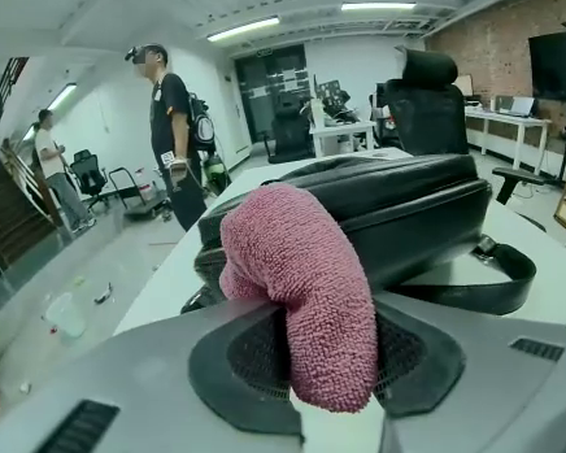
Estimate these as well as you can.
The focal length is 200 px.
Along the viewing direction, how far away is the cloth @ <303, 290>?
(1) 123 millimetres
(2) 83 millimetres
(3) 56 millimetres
(2)

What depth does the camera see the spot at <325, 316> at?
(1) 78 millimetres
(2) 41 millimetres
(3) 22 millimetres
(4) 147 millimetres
(1)

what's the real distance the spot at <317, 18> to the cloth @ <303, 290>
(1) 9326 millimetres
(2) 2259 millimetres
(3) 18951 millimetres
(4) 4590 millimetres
(4)

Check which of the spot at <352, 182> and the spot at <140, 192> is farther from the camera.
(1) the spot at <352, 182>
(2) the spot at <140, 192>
(2)

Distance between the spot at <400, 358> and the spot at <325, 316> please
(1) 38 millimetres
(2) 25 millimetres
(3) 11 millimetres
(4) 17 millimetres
(1)

